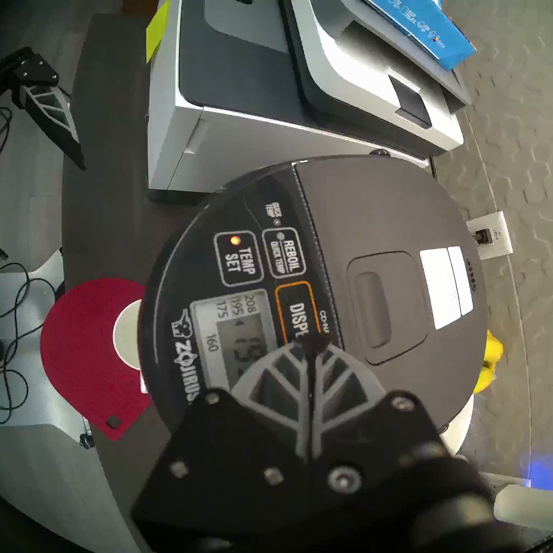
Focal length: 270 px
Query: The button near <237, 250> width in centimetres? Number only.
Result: 1.7
